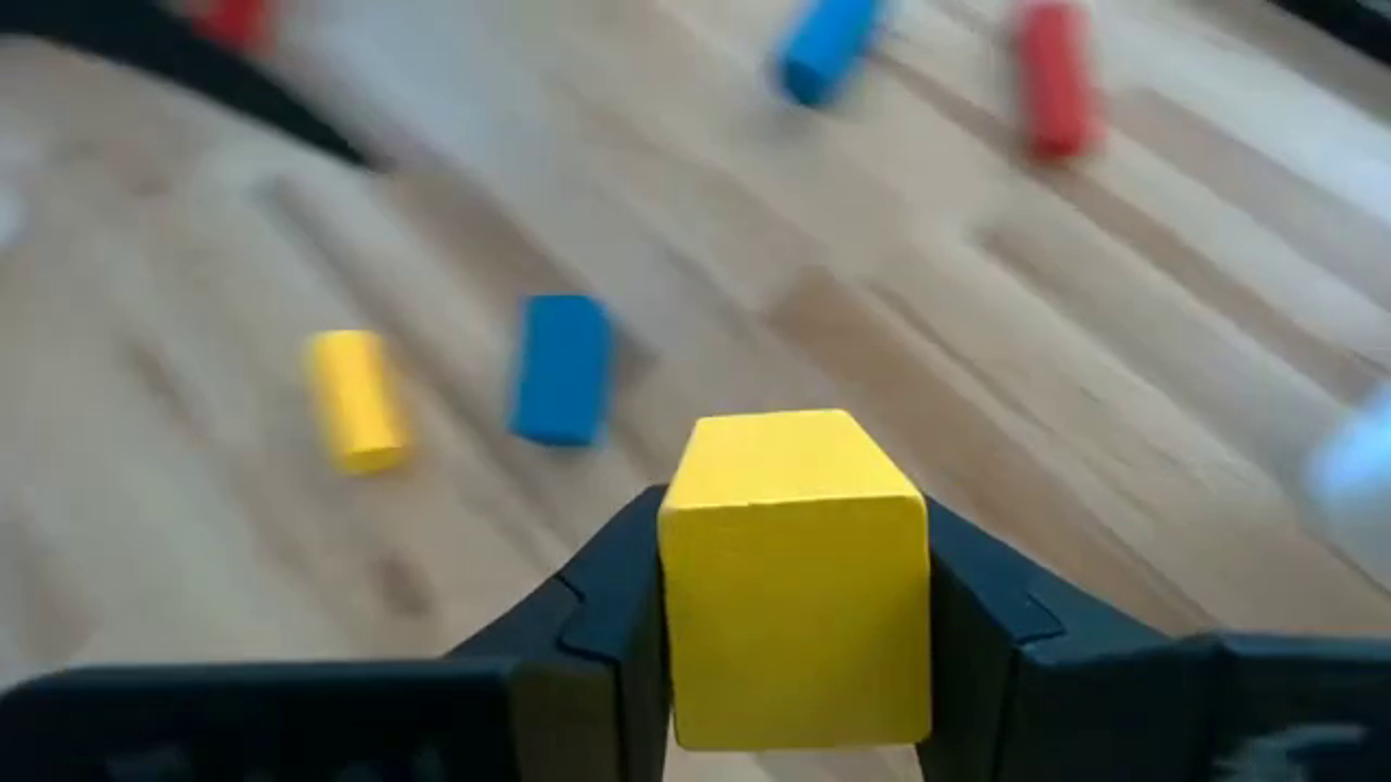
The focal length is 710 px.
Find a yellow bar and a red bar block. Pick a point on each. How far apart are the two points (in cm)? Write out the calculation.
Yellow bar: pixel (359, 413), depth ≈ 30.6 cm
Red bar block: pixel (1055, 79), depth ≈ 31.8 cm
Gap across the image ≈ 34.6 cm
Depth gap = 31.8 - 30.6 = 1.2 cm
Total distance = sqrt(gap across the image^2 + depth gap^2) = sqrt(34.6^2 + 1.2^2) = 34.6 cm
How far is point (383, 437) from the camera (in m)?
0.306
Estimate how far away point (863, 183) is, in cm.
33.7
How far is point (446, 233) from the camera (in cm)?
35.7
